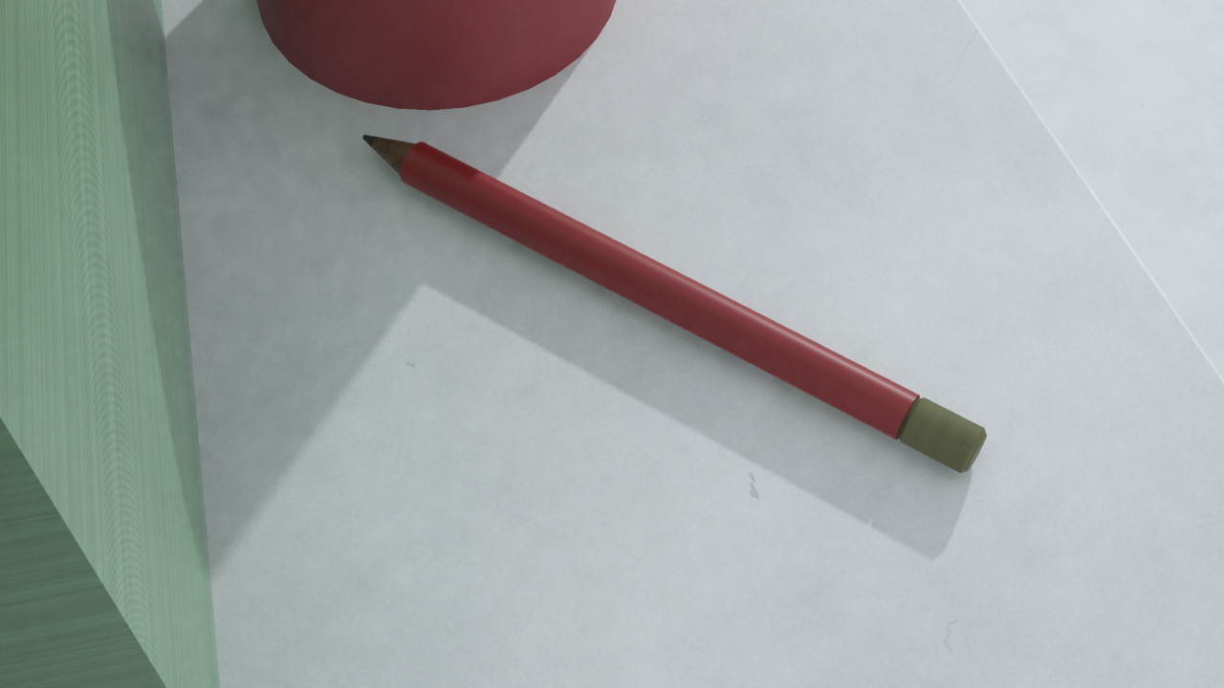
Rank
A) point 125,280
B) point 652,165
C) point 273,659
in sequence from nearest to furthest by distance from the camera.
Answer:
point 125,280 → point 273,659 → point 652,165

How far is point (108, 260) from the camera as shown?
24.6 cm

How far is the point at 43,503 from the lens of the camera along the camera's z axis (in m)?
0.184

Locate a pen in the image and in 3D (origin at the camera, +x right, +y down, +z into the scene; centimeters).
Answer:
(688, 304), at (1.5, -0.8, 31.3)

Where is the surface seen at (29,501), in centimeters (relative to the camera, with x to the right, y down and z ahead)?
(-6.7, 1.8, 18.3)

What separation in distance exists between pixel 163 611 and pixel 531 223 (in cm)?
11.8

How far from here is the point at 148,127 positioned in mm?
315

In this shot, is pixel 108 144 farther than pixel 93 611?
Yes

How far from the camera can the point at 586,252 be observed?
320 millimetres

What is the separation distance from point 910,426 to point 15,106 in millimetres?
169

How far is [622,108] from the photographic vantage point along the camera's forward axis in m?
0.353

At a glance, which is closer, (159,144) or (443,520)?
(443,520)

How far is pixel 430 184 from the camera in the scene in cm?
33.2

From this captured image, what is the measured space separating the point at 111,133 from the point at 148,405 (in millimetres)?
48

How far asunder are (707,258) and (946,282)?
4.9 cm

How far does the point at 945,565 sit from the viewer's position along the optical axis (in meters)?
0.291

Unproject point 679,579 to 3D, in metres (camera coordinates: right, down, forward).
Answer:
(0.012, 0.043, 0.289)

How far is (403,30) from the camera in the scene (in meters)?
0.333
